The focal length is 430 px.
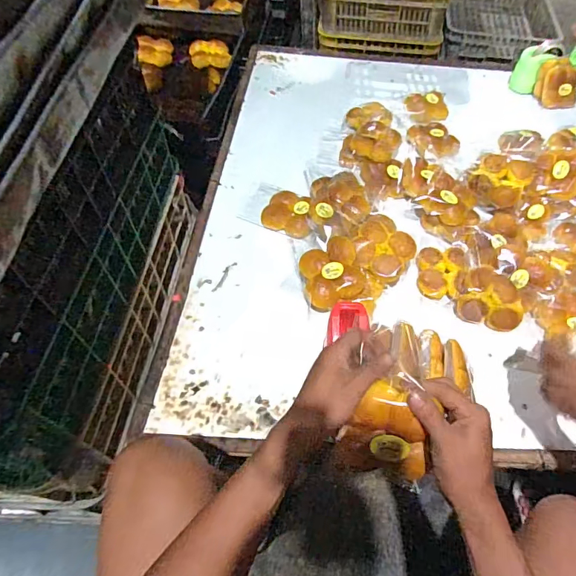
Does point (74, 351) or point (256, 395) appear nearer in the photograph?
point (74, 351)

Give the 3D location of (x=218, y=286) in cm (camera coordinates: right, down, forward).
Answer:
(-12.9, -0.3, 87.8)

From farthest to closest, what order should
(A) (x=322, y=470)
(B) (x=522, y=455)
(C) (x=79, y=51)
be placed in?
(A) (x=322, y=470)
(B) (x=522, y=455)
(C) (x=79, y=51)

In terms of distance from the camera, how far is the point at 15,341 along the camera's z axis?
486mm

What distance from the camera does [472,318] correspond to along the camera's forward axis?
760 mm

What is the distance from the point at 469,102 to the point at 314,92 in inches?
18.23

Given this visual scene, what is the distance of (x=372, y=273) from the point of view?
31.47 inches

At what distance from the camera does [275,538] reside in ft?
2.851

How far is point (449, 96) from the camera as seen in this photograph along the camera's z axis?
1.240 meters

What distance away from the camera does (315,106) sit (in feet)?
3.987

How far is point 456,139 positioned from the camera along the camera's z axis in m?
1.064

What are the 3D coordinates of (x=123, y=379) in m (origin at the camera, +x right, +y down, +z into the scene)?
(-0.243, 0.139, 0.700)

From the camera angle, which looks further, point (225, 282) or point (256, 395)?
point (225, 282)

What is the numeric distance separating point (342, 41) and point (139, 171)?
3.453 ft

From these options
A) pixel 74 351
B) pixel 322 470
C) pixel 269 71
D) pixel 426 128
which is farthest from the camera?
pixel 269 71

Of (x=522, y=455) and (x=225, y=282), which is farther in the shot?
(x=225, y=282)

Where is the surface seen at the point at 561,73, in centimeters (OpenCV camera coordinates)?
(78.6, -61.5, 113.3)

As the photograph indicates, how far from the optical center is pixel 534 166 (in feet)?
2.801

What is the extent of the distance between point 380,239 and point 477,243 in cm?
21.4

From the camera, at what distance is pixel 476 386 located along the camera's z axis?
2.325 ft

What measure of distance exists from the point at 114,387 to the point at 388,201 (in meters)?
0.652

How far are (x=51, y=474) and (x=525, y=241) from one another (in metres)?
0.907

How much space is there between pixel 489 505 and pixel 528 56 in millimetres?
1303
